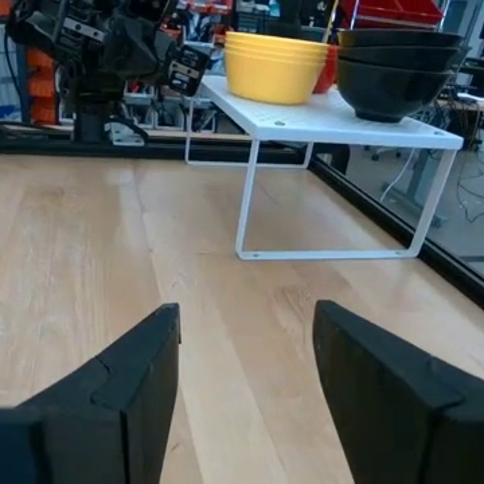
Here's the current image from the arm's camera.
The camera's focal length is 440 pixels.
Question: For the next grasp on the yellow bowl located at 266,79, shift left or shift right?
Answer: right

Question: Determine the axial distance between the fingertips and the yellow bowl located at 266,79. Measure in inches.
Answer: 16.0

